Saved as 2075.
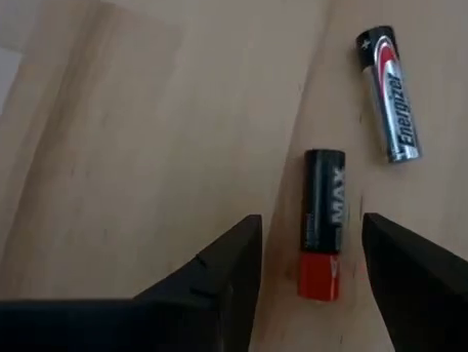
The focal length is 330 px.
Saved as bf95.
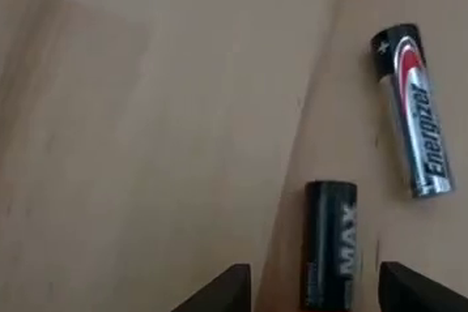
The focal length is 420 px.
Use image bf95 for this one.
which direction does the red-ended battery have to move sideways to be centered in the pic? left
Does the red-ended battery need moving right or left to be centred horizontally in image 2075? left
